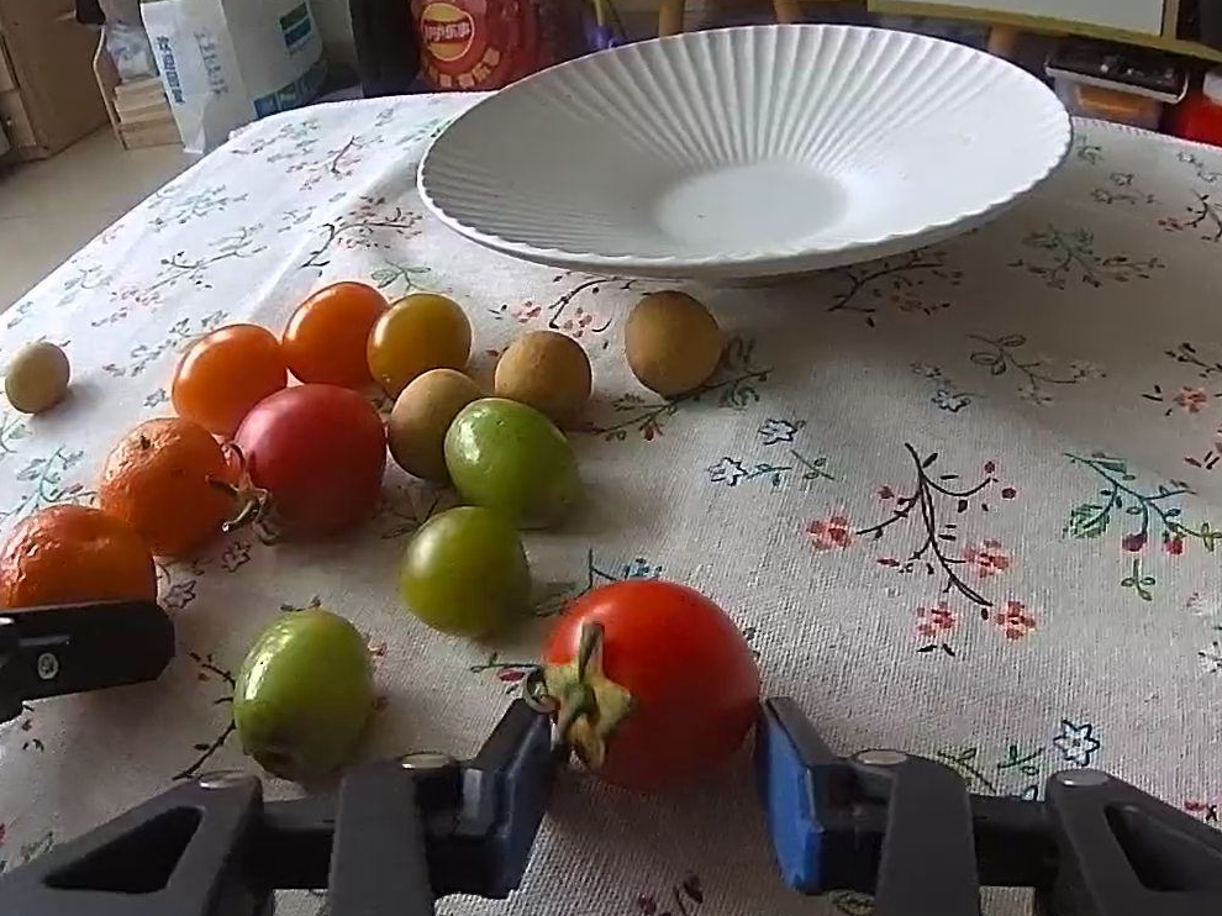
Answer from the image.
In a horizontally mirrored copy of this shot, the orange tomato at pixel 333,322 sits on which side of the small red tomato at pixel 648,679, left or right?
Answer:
right
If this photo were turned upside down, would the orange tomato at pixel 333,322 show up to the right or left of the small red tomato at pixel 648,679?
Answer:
right
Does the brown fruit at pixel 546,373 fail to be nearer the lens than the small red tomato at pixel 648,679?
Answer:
yes
